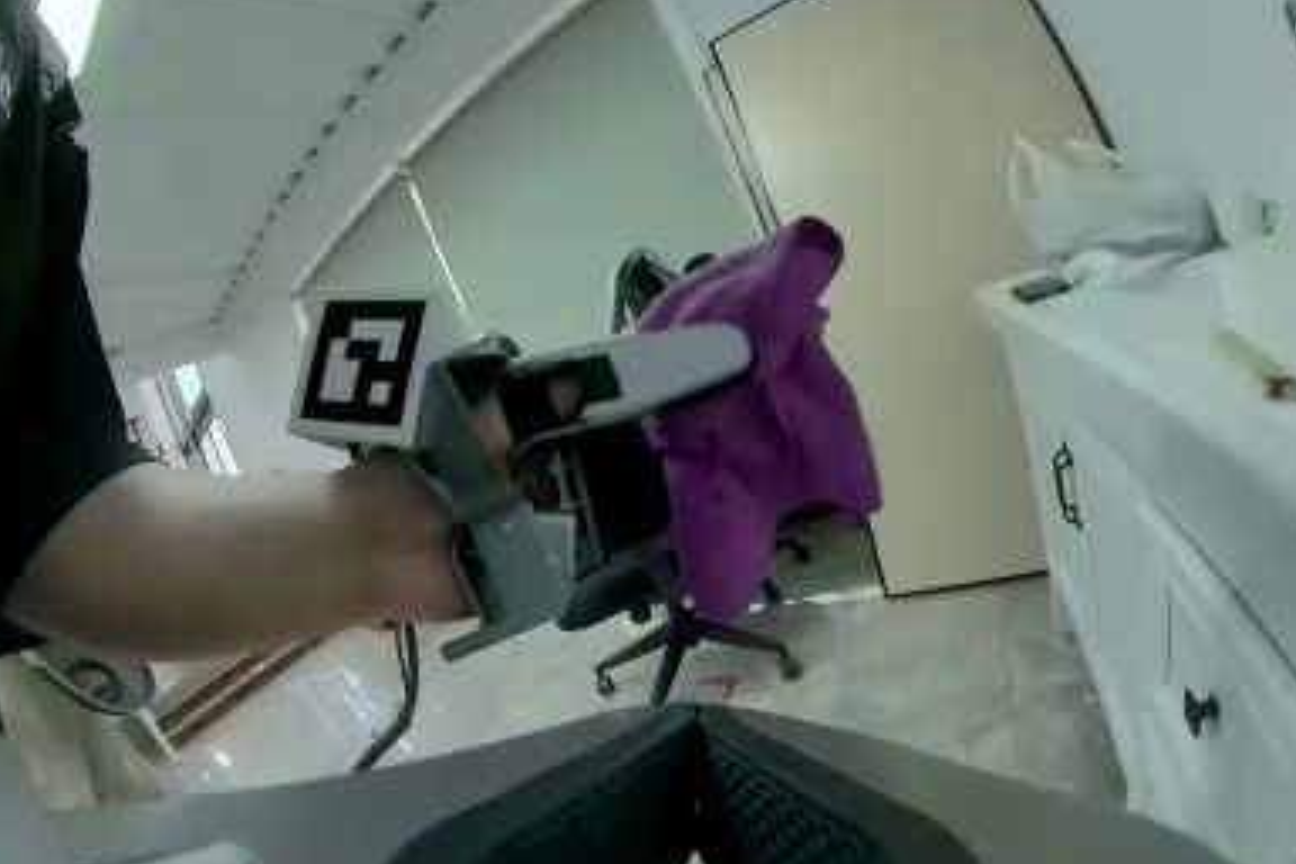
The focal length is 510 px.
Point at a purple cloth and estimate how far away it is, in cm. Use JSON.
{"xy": [771, 447], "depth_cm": 22.2}
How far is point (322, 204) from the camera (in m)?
2.580
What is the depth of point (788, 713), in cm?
118.2
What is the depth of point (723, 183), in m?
1.947
